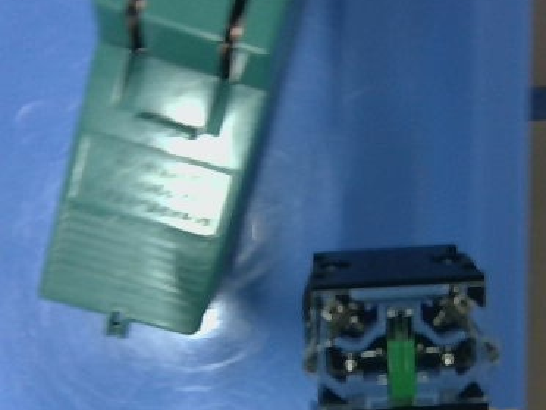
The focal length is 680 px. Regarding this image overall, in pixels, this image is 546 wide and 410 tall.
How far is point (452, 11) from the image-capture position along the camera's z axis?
0.594 ft

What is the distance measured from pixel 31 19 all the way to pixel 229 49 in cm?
7.2

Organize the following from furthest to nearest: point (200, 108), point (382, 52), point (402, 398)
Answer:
point (382, 52) > point (200, 108) > point (402, 398)

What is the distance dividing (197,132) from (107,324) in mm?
58

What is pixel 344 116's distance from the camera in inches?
7.88

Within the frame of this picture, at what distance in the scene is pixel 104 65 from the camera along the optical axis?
6.68 inches

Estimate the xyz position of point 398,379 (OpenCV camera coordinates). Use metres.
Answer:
(0.023, 0.032, 0.122)

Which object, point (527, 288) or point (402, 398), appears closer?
point (402, 398)

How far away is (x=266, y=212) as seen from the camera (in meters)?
0.21

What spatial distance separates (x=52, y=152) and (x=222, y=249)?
62 millimetres

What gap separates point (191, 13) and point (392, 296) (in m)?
0.08

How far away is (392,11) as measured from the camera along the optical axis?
0.20 metres

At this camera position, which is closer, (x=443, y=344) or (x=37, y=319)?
(x=443, y=344)

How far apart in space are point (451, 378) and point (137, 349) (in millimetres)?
119

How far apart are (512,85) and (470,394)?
0.285ft

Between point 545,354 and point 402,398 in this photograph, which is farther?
point 545,354

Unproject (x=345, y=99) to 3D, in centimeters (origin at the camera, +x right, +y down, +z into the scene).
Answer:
(2.1, -3.1, 19.9)

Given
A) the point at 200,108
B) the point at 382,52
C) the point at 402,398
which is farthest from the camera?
the point at 382,52

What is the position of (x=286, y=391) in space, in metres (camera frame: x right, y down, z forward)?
(0.004, 0.059, 0.214)

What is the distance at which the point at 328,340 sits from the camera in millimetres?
124

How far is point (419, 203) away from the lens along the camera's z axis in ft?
0.67

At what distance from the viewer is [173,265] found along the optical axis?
179mm

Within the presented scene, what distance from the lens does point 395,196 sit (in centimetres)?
20.3
